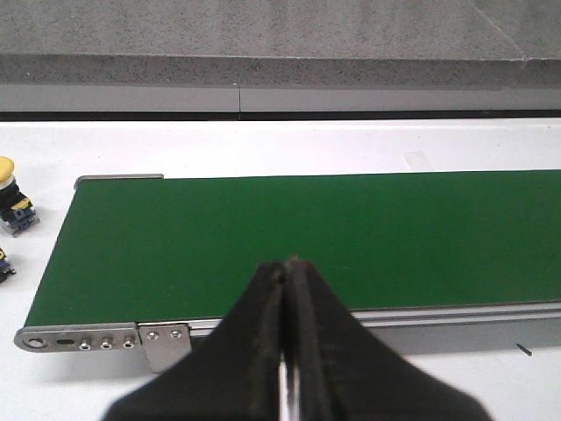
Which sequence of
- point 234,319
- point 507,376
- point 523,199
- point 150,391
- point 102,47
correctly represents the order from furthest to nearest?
point 102,47 → point 523,199 → point 507,376 → point 234,319 → point 150,391

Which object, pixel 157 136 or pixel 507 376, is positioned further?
pixel 157 136

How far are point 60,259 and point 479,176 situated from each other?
0.382 meters

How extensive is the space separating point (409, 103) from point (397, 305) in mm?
369

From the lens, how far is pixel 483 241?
364mm

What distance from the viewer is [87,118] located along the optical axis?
23.23 inches

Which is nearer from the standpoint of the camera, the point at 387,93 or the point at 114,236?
the point at 114,236

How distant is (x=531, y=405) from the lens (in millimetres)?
332

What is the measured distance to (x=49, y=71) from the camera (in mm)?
530

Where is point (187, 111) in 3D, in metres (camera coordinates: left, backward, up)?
(0.130, -0.595, 0.110)

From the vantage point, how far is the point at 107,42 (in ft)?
1.777

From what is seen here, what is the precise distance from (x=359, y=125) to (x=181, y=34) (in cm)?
27.0

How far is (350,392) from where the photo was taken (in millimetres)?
62

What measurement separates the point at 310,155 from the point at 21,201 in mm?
322

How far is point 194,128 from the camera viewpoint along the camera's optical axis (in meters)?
0.580

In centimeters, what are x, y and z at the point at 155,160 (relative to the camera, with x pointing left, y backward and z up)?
(15.4, -52.8, 3.7)

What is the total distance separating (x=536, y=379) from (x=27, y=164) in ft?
1.843

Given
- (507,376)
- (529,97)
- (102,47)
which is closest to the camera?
(507,376)

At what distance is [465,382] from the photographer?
0.344 meters

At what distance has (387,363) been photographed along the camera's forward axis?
7.0cm

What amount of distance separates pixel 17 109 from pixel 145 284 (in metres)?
0.395

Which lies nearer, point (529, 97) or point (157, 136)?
point (157, 136)

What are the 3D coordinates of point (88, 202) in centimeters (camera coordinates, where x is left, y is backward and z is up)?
(16.9, -37.9, -1.0)
